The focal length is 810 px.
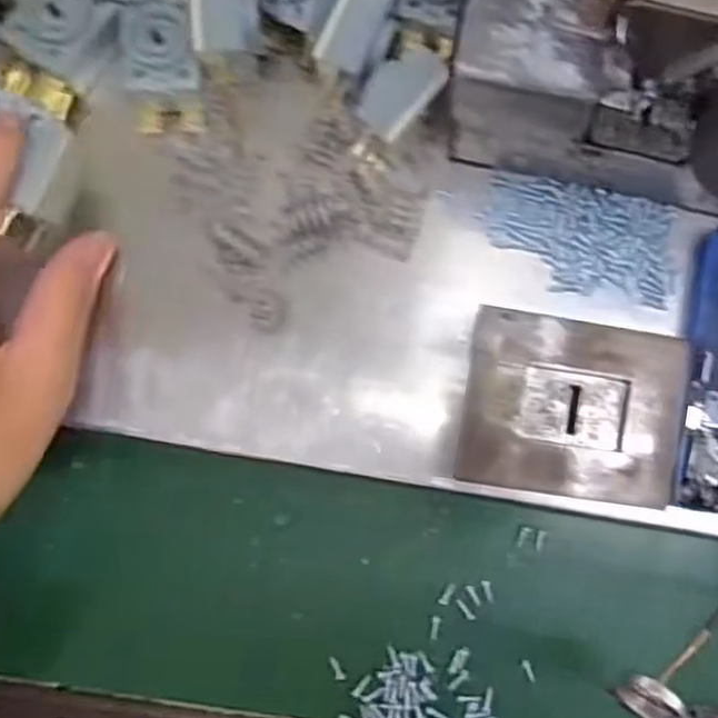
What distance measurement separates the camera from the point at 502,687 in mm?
320

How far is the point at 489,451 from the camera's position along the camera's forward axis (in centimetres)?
28.4

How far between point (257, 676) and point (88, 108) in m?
0.230

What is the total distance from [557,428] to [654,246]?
0.086m

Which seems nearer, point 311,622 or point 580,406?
point 580,406

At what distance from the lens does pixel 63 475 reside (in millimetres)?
347

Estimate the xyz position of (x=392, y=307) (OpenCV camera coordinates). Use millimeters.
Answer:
(16, -20, 323)

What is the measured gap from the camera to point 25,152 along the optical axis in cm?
31.7

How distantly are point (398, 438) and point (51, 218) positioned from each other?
15.6 cm

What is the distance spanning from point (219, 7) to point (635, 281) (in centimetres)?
18.2

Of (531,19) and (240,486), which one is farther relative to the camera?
(240,486)

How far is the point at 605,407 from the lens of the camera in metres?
0.289

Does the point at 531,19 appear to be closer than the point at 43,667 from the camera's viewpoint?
Yes

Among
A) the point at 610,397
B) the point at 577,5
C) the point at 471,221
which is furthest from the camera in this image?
the point at 471,221

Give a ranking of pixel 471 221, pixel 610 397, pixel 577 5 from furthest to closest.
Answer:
pixel 471 221 > pixel 610 397 > pixel 577 5

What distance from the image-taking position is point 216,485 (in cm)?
34.2

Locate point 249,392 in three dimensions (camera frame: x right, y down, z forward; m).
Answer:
(-0.038, 0.014, 0.322)

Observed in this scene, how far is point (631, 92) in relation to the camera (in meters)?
0.243

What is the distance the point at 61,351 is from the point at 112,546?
86 mm

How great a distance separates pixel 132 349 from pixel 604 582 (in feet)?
0.676

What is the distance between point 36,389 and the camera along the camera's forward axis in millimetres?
296

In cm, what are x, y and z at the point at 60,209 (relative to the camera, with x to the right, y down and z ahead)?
(-10.9, -5.6, 35.0)

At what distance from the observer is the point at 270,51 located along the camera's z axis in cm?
33.8
